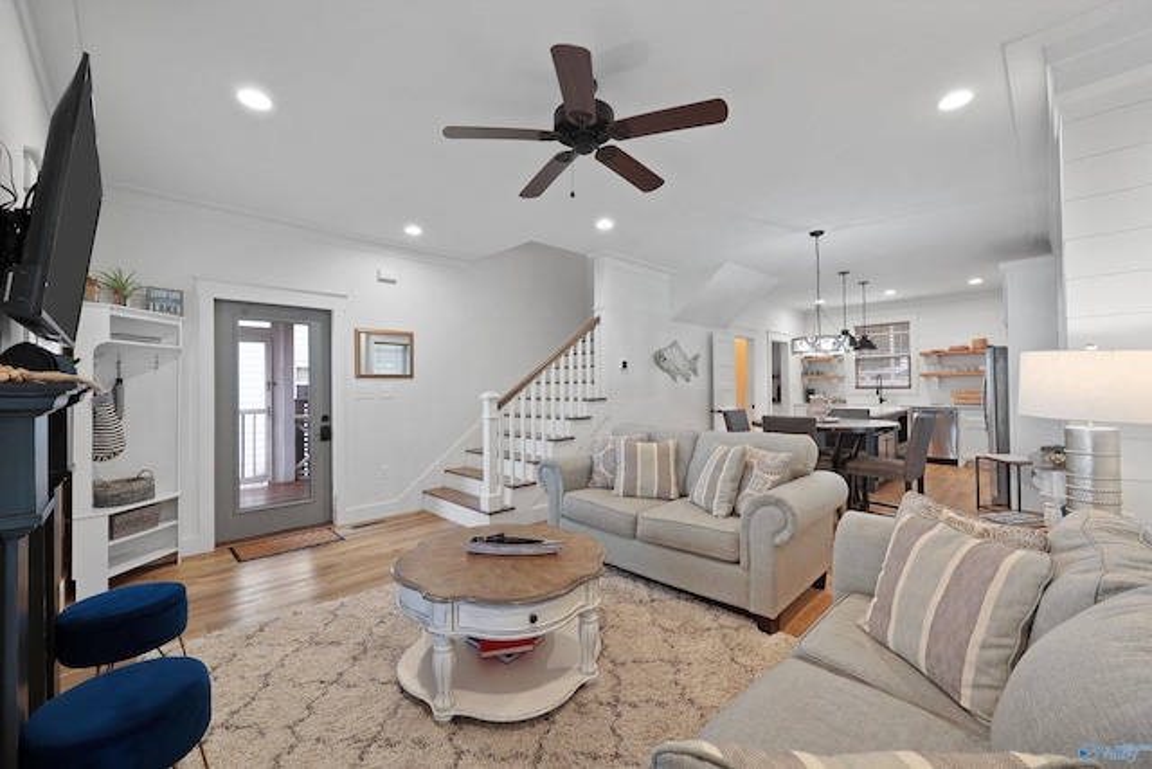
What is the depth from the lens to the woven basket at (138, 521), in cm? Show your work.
Edge pixels: (108, 528), (161, 513)
True size parallel to the image plane ≈ 36.1 cm
Apparent size = √((161 - 108)² + (528 - 513)²) = 55 px
Focal length ≈ 480 px
Distance = focal length × true size / apparent size = 480 × 36.1 / 55 = 315.1 cm
